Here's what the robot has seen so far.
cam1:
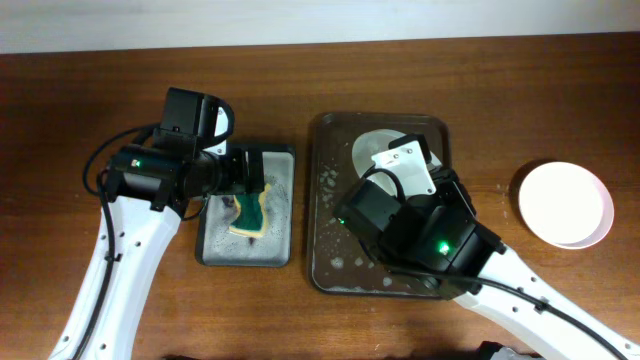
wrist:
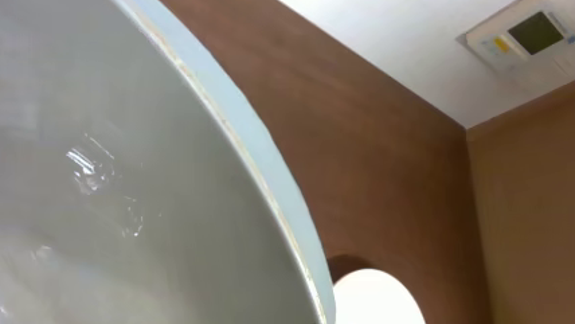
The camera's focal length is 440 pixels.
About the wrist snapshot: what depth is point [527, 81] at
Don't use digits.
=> seventy-two centimetres
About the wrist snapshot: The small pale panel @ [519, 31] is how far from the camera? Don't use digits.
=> sixty-three centimetres
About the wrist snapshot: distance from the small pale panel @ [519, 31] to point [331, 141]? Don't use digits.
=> thirty-four centimetres
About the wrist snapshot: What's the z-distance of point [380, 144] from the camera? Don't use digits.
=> sixty-six centimetres
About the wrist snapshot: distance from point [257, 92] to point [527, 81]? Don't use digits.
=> forty-nine centimetres
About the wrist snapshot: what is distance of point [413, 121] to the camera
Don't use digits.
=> seventy-four centimetres
